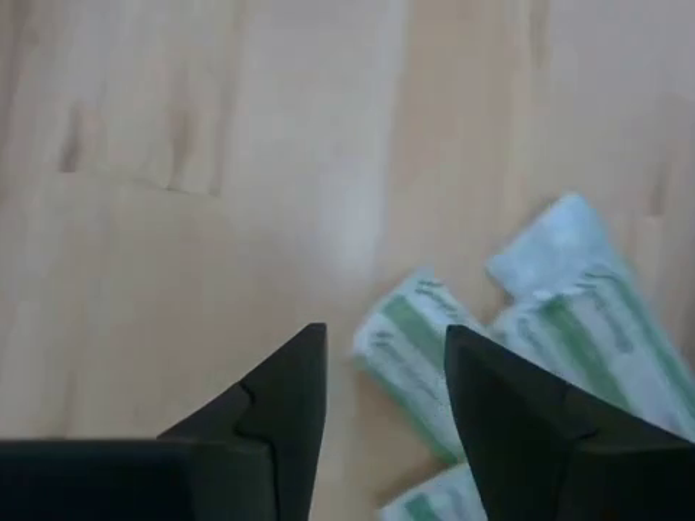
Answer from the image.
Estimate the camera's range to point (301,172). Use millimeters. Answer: 150 millimeters
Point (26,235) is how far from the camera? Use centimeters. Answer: 13.3 centimeters
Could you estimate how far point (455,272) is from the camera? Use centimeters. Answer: 15.4 centimeters
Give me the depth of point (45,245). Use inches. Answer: 5.3 inches
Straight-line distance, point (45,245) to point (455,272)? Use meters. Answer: 0.125 meters
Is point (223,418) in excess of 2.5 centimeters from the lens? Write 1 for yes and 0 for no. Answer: 1
